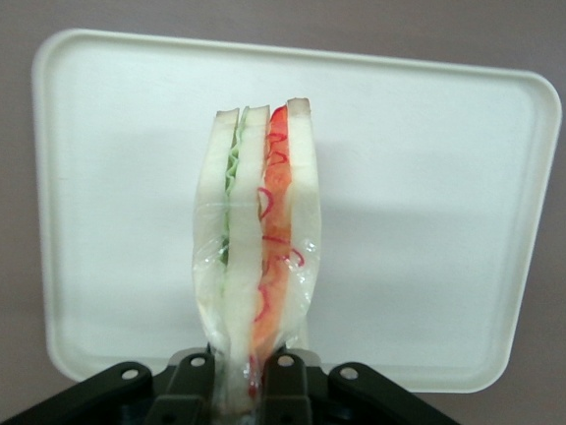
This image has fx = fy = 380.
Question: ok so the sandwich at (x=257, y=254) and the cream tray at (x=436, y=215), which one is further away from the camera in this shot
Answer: The cream tray

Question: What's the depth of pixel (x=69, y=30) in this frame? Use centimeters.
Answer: About 26.1 cm

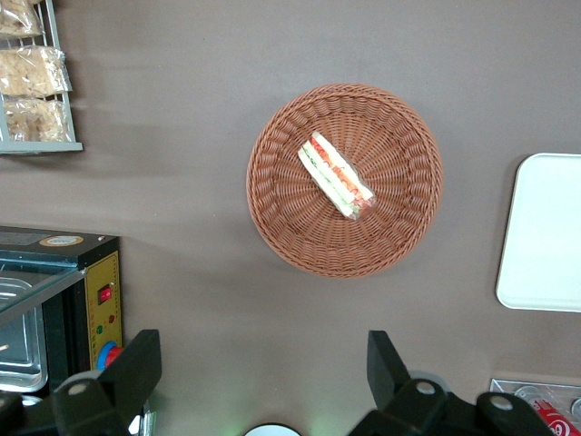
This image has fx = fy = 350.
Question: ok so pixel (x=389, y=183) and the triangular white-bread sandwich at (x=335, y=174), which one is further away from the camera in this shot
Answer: Pixel (x=389, y=183)

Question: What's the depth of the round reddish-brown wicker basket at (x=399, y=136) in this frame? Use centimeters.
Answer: About 54.4 cm

